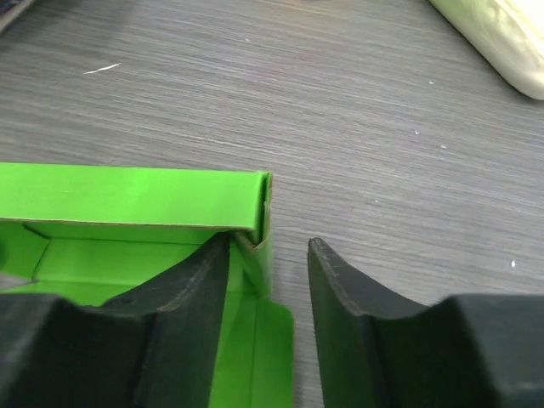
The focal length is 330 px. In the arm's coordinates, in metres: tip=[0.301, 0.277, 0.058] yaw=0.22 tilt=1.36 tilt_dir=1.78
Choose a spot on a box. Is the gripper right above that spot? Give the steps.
Box: pixel (89, 231)
Where the gripper would land: (267, 243)
Gap right in the picture ~ -0.092 m
Gap up in the picture ~ 0.013 m
Picture right, in the arm's axes = (cos(yaw), sin(yaw)) = (cos(0.22), sin(0.22)) = (0.976, 0.218)
Picture up, in the arm's axes = (-sin(yaw), cos(yaw)) = (-0.218, 0.976)
Move = gap right * picture right + gap up * picture up = -0.092 * (0.976, 0.218) + 0.013 * (-0.218, 0.976) = (-0.093, -0.007) m
New position = tip + move = (0.301, 0.277) + (-0.093, -0.007) = (0.208, 0.270) m
Distance to move = sqrt((-0.093)**2 + (-0.007)**2) = 0.093 m
Lined up (within 0.02 m)? 0.093 >= 0.02, so no
